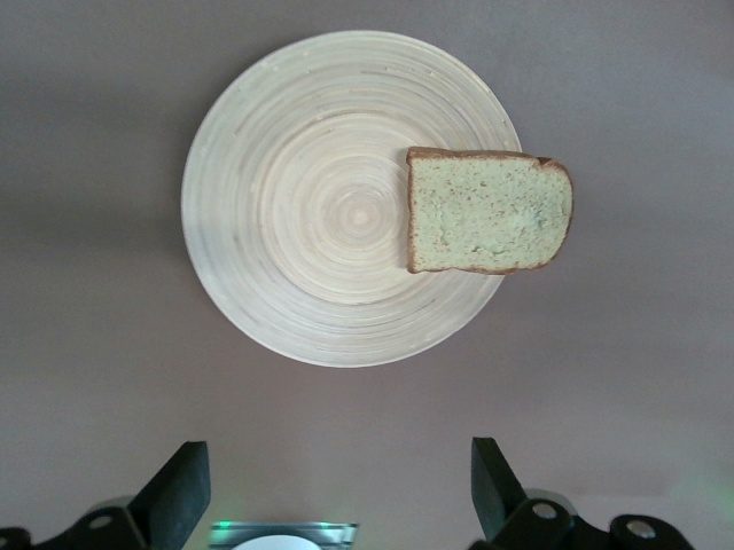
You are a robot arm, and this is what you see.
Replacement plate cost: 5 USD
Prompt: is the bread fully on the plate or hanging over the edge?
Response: It's hanging over the plate's right edge.

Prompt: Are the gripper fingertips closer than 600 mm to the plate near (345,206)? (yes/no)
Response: yes

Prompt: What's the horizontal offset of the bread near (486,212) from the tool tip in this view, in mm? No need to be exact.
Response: right: 112 mm

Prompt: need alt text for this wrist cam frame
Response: Top-down view of a slice of bread on a round plate with swirled rings, with two dark gripper fingers at the bottom.

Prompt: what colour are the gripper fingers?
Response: black

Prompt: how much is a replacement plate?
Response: A replacement plate costs 5 USD.

